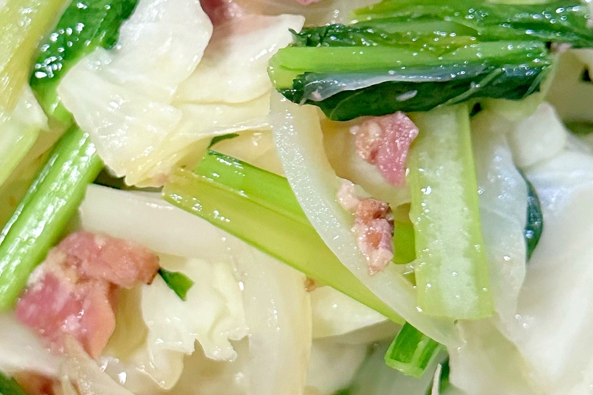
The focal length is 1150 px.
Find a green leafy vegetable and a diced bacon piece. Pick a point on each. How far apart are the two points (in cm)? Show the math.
Green leafy vegetable: pixel (406, 76), depth ≈ 17.9 cm
Diced bacon piece: pixel (82, 288), depth ≈ 19.7 cm
Difference across the image ≈ 6.4 cm
Depth difference = 19.7 - 17.9 = 1.8 cm
Straight-line distance = √(difference across the image² + depth difference²) = √(6.4² + 1.8²) = 6.6 cm
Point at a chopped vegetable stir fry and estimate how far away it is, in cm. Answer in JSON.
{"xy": [286, 117], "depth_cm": 18.4}
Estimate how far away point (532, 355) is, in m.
0.190
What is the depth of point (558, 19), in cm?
19.0
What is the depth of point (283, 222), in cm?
18.8
